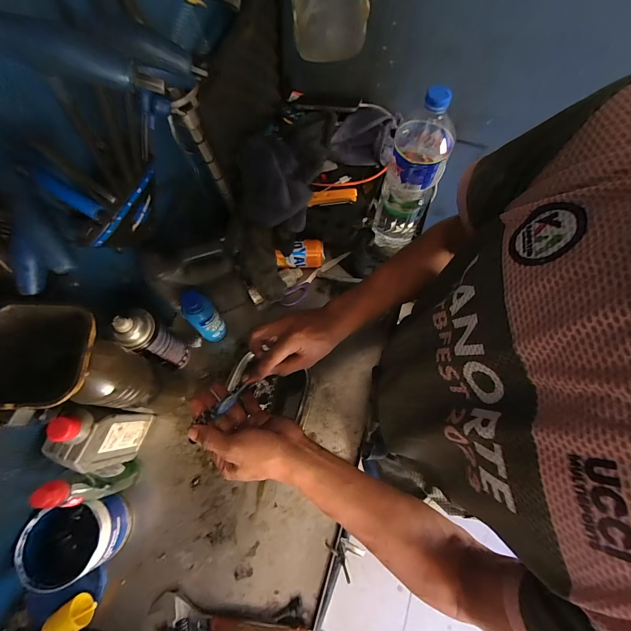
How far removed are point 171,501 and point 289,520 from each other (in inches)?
7.88

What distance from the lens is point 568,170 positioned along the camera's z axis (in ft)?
0.685

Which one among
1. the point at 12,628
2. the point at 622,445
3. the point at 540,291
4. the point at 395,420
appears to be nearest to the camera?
the point at 622,445

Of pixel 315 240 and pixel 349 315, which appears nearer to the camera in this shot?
pixel 349 315

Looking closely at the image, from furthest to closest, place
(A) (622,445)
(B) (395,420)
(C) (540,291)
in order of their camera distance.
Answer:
(B) (395,420) → (C) (540,291) → (A) (622,445)

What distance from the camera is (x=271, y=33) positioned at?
1.882 ft

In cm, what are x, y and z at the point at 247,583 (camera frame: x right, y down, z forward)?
(-10.6, 41.6, 46.8)

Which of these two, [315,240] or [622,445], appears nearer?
[622,445]

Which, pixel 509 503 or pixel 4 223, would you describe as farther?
pixel 4 223

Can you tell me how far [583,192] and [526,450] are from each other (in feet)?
0.578

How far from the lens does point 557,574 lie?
7.69 inches

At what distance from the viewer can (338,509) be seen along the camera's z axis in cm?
33.4

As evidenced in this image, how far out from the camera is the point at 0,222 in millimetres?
264

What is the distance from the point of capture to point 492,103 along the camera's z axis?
25.55 inches

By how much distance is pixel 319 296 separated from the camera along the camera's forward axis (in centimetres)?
62.7

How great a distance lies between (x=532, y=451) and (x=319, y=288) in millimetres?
478

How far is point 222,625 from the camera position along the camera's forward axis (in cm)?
43.6

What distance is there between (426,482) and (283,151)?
2.053ft

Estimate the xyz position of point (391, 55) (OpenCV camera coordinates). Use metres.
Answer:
(0.162, -0.555, 0.643)

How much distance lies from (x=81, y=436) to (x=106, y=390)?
8.9cm

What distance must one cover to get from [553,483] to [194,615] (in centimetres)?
54.2

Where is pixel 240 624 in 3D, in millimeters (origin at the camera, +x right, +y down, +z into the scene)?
(-109, 448, 438)

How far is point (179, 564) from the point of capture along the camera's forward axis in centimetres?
48.0
